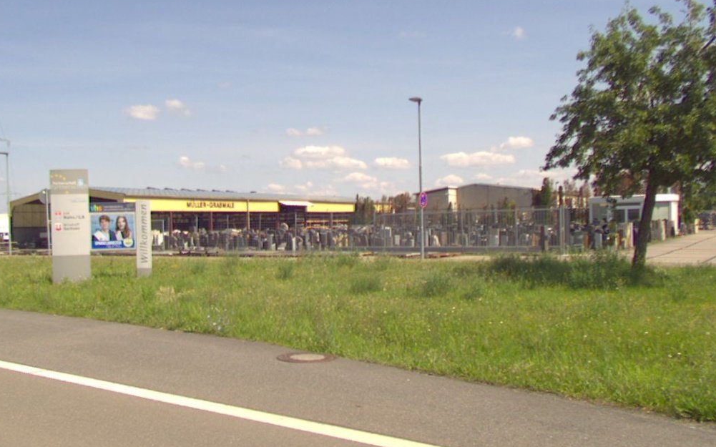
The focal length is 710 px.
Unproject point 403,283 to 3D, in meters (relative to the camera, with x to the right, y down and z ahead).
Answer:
(0.86, 1.17, 14.47)

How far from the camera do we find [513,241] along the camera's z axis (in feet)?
109

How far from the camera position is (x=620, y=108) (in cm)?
1430

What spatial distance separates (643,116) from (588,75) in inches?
49.8

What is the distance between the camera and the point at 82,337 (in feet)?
36.0

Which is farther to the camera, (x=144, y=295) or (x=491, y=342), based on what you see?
(x=144, y=295)

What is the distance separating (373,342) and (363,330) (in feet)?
1.30

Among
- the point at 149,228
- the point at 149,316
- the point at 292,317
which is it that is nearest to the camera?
the point at 292,317

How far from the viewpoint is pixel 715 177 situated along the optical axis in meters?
13.1

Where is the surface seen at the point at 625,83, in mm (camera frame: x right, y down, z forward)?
(4951, -2548, 14192)

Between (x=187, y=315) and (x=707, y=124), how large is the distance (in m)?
9.57

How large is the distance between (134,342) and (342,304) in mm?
3552

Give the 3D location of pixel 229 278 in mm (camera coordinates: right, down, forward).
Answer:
(-3297, 1361, 17906)

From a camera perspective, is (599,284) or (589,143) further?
(589,143)

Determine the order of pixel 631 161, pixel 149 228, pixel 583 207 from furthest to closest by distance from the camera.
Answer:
pixel 583 207, pixel 149 228, pixel 631 161

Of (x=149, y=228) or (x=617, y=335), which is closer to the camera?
(x=617, y=335)

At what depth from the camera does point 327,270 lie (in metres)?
18.7

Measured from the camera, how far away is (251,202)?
215 feet

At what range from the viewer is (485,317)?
34.4 ft

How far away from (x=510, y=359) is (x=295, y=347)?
2920 mm

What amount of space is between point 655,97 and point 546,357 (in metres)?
7.37

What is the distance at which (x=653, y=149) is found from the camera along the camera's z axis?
13273 mm

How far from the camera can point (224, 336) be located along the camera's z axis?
10967 millimetres
